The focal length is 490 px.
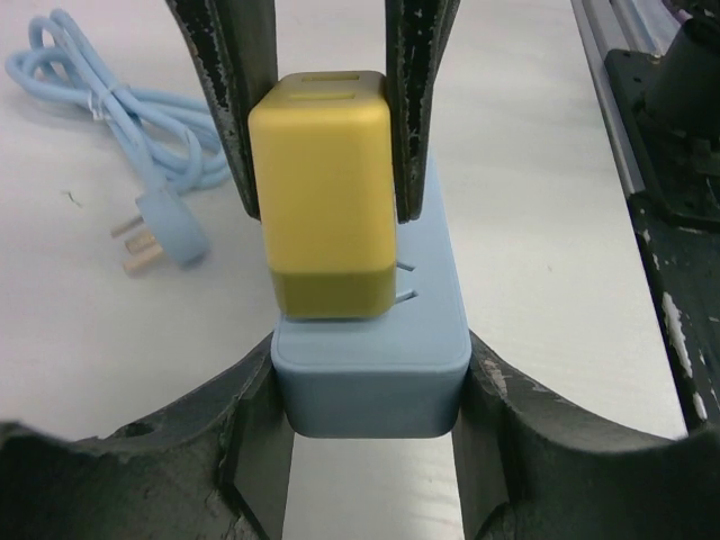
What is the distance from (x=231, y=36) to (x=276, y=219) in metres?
0.03

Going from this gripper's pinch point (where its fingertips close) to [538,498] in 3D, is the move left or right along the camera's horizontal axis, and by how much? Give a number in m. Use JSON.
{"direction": "right", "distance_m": 0.019}

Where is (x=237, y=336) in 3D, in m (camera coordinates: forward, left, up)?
(0.214, 0.053, -0.029)

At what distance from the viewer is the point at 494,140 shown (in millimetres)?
315

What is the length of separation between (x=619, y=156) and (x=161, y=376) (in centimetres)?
30.3

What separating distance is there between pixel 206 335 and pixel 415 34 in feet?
0.55

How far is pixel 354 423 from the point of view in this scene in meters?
0.11

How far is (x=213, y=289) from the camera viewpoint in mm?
229

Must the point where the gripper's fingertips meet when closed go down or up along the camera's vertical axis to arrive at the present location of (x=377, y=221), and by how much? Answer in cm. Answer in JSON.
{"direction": "up", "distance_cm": 2.8}

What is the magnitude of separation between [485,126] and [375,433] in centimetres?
26.5

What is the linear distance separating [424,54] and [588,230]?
0.22 m

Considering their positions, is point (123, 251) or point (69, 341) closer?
point (69, 341)

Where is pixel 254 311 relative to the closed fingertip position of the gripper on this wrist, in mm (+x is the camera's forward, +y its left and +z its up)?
(73, 52, 1)

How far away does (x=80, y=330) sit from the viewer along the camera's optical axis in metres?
0.21

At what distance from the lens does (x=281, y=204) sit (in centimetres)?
9.1

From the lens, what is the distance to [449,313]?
111mm

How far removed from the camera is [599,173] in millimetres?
301

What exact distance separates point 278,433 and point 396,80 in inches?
3.06

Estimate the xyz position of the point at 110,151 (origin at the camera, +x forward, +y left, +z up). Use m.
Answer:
(0.285, 0.144, 0.069)

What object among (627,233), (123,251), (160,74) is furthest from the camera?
(160,74)

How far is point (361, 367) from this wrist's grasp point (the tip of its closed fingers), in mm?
49

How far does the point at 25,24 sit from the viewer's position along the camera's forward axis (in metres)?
0.37

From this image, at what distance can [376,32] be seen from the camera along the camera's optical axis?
0.40 metres

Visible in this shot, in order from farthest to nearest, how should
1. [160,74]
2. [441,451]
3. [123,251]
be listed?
[160,74]
[123,251]
[441,451]

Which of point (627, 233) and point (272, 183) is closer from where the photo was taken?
point (272, 183)

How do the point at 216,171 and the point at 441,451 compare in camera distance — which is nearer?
the point at 441,451

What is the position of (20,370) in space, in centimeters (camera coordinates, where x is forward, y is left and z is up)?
(19.9, 13.6, -4.0)
